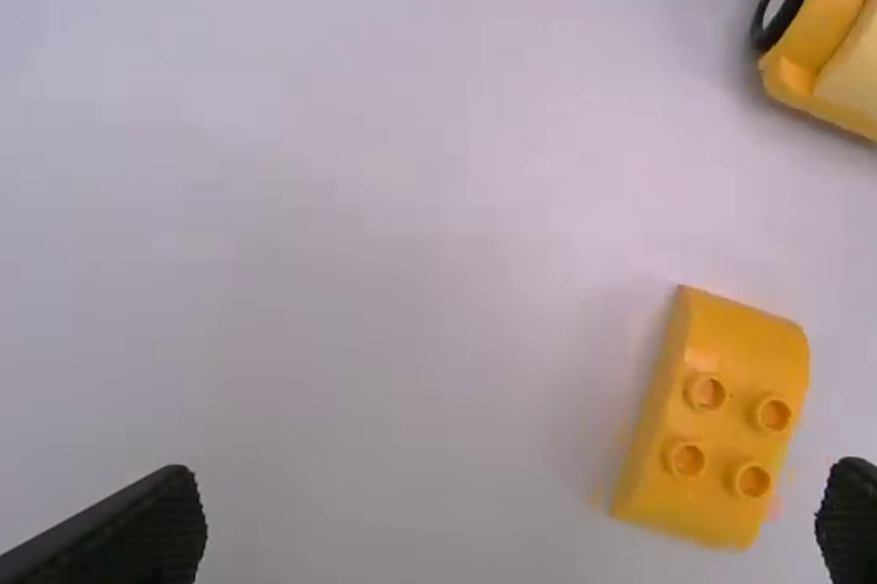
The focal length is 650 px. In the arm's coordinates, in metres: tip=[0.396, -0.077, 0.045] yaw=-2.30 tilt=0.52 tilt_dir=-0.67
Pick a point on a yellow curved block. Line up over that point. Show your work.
Yellow curved block: at (722, 406)
Where the gripper would land: (523, 414)
Offset right in the picture ~ 0.046 m
Offset up in the picture ~ 0.005 m
Picture right, in the arm's axes = (cos(yaw), sin(yaw)) = (cos(-2.30), sin(-2.30)) = (-0.666, -0.746)
Picture up, in the arm's axes = (-sin(yaw), cos(yaw)) = (0.746, -0.666)
Move = offset right * picture right + offset up * picture up = 0.046 * (-0.666, -0.746) + 0.005 * (0.746, -0.666) = (-0.027, -0.038) m
New position = tip + move = (0.396, -0.077) + (-0.027, -0.038) = (0.369, -0.115) m
Length of the move = sqrt((-0.027)**2 + (-0.038)**2) = 0.047 m
Lined up to begin with (within 0.02 m)? 0.047 >= 0.02, so no
